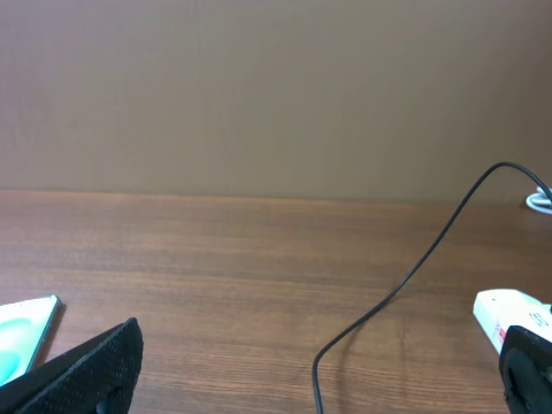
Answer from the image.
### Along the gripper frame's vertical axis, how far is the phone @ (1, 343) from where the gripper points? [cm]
17.7 cm down

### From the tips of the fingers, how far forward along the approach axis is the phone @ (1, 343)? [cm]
17.5 cm

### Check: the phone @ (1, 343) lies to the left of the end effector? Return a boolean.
true

